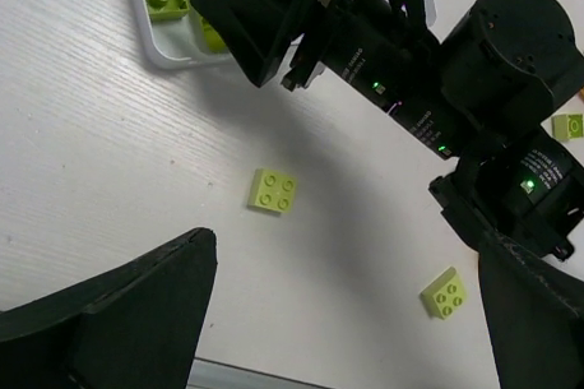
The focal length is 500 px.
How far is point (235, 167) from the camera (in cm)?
41.8
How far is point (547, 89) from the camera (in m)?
0.253
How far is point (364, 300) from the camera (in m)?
0.485
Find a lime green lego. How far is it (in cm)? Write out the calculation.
Position in the image: (444, 295)
Edges: (428, 310), (461, 282)
Apparent span = sqrt((461 - 428)^2 + (310 - 282)^2) = 43 px
True span ≈ 4.5 cm
Depth = focal length * true span / apparent span = 500 * 4.5 / 43 = 52.3 cm
